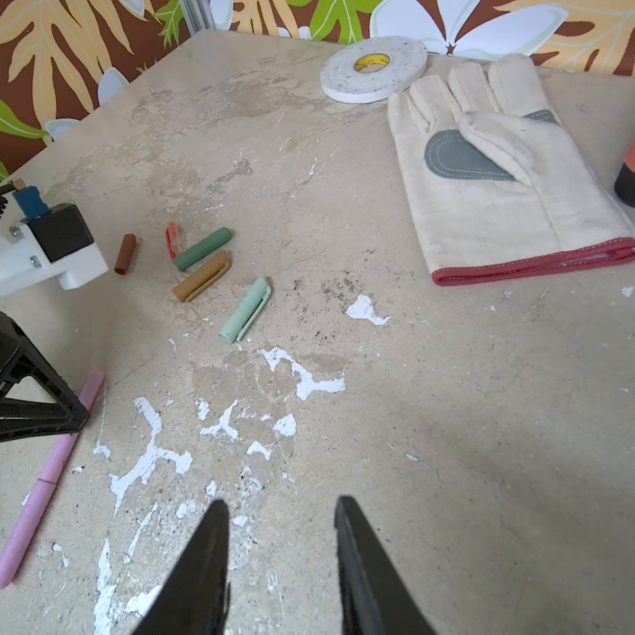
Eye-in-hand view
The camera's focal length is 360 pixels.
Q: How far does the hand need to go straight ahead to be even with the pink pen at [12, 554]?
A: ~0.075 m
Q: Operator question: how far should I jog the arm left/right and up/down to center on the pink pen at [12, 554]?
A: 0.169 m to the left, 0.138 m down
